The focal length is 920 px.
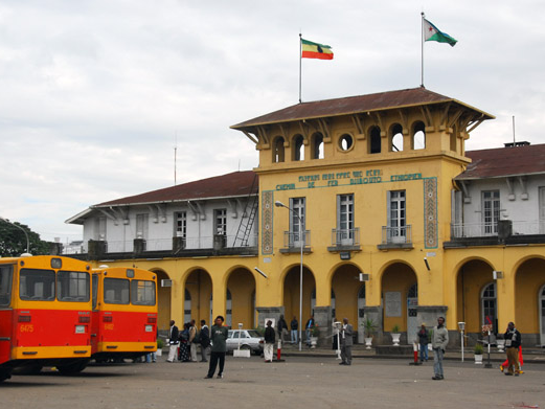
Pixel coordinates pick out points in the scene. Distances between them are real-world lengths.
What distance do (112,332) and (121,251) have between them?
2610cm

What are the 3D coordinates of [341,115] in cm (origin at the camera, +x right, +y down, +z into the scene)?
(309, -398, 4137)

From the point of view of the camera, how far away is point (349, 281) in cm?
4358

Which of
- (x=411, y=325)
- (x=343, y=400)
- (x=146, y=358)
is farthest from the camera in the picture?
(x=411, y=325)

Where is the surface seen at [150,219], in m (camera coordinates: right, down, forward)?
(-6.56, 0.78, 49.62)

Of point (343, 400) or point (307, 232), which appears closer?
point (343, 400)

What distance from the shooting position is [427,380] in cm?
2262

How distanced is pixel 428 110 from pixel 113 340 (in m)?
20.2

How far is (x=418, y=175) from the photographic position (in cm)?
3995

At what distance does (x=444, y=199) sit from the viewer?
39.5m

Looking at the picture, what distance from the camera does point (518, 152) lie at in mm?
42574

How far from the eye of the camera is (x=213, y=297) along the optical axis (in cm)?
4557

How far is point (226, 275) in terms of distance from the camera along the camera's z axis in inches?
1780

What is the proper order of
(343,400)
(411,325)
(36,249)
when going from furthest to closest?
(36,249)
(411,325)
(343,400)

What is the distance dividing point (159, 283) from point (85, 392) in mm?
31960

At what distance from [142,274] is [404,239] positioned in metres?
17.4

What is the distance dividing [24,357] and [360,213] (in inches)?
926

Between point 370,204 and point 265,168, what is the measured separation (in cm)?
586

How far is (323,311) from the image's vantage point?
4175 centimetres

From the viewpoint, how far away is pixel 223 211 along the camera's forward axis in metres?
47.4

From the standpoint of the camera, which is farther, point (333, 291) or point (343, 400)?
point (333, 291)

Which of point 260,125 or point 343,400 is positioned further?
point 260,125

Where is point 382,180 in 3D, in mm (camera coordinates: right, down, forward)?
(4862, -1065, 40846)
